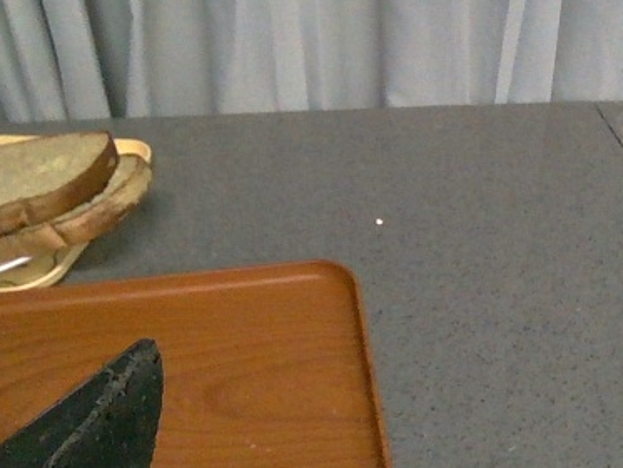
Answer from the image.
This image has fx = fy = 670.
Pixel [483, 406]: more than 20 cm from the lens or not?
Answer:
yep
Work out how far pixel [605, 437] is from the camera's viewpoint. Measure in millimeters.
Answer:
The depth is 360 mm.
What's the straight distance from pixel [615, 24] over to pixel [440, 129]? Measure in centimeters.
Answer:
Looks like 20.7 cm.
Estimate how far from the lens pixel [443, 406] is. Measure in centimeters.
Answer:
I'd estimate 38.7 cm.
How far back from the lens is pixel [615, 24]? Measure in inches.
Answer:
The camera is 25.0 in from pixel [615, 24].
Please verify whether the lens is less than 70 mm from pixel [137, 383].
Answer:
nope
